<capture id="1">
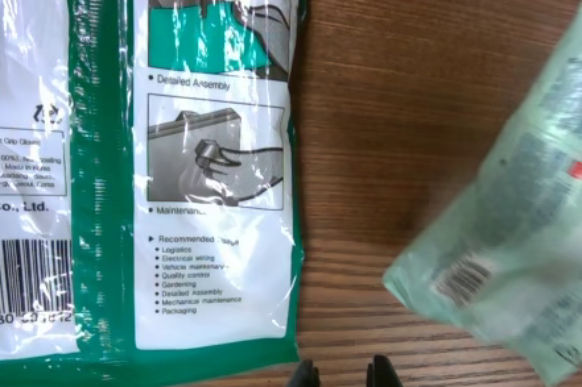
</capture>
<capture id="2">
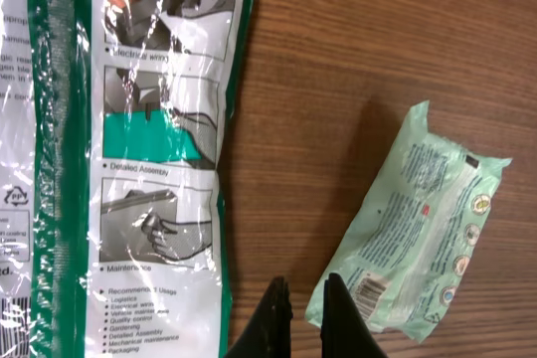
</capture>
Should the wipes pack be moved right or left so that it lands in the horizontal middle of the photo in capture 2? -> left
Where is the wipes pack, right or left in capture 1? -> right
